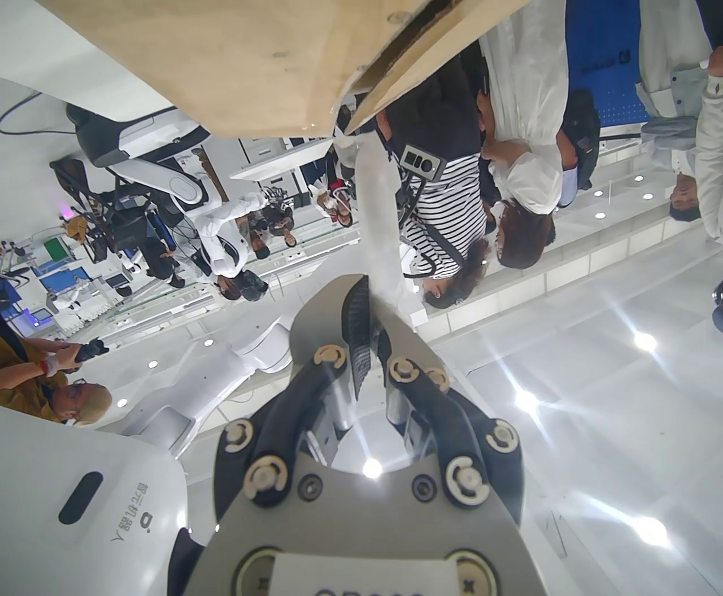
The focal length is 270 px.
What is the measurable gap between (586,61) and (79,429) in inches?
121.65

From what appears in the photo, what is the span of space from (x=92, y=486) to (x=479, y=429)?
0.486m

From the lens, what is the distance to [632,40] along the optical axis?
54.32 inches

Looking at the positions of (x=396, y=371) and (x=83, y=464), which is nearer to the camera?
(x=396, y=371)

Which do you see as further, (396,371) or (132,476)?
(132,476)

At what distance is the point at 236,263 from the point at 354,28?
6.298ft

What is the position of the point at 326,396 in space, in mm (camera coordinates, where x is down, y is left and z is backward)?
(31, 13, -84)

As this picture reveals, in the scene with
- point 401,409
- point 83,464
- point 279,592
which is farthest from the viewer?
point 83,464

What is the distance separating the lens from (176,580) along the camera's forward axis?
1.122ft

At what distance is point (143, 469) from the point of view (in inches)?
14.50

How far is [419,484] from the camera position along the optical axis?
0.061 metres

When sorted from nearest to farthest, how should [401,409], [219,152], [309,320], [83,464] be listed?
[401,409] → [309,320] → [83,464] → [219,152]

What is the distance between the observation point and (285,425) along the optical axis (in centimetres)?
7.1

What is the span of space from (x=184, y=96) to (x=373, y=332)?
0.171 m

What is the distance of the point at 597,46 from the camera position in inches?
63.44

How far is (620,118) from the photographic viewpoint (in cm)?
170.7

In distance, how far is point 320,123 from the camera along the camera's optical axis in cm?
26.9

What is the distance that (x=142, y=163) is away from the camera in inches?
59.06

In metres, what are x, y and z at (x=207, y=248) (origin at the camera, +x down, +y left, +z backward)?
(-0.310, 0.995, -1.645)

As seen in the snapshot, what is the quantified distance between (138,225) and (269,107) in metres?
3.019

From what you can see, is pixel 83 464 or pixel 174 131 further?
pixel 174 131

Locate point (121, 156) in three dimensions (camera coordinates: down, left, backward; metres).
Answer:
(-0.789, 1.376, -1.408)

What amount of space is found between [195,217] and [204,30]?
1.923 meters
